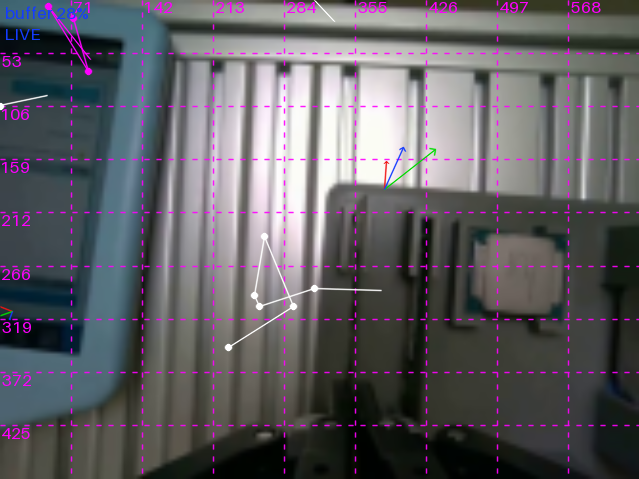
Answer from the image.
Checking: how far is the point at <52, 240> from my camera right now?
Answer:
Approximately 8.0 in.
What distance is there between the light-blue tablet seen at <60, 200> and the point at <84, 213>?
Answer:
Roughly 0.6 in.
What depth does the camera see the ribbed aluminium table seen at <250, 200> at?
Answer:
9.3 in from the camera.
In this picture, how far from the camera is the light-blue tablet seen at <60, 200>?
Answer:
8.0 in or so.
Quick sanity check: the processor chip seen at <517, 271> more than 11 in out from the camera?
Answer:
no
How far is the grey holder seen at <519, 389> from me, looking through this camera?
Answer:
Around 8.7 in.
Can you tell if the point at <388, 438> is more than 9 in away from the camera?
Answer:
no
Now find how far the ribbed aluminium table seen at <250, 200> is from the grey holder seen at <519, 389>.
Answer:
I'd say 7.5 in.
